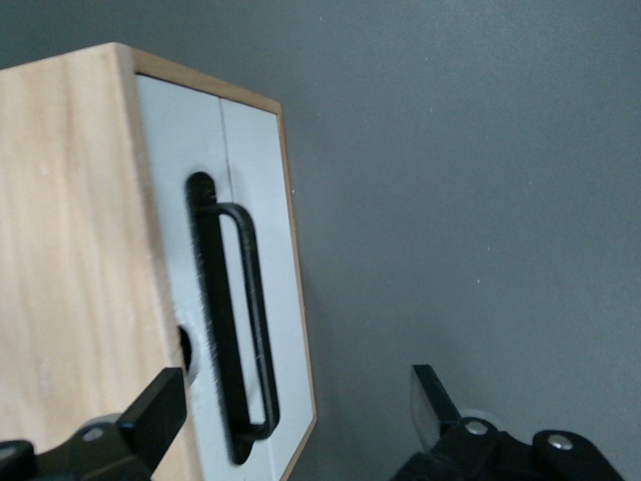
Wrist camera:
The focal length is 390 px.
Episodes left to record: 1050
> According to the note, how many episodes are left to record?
1050 episodes
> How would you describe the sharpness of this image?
Slightly soft and grainy
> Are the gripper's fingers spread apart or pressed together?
Spread apart
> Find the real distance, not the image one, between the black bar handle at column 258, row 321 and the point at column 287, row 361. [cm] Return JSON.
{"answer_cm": 13.3}
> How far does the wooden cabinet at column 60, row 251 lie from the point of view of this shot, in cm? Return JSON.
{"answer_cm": 22.3}
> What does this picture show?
A light wooden box or cabinet with a white front and a black handle stands against a plain grey background, with two black gripper fingers at the bottom of the view.
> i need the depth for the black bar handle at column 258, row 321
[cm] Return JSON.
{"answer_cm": 25.2}
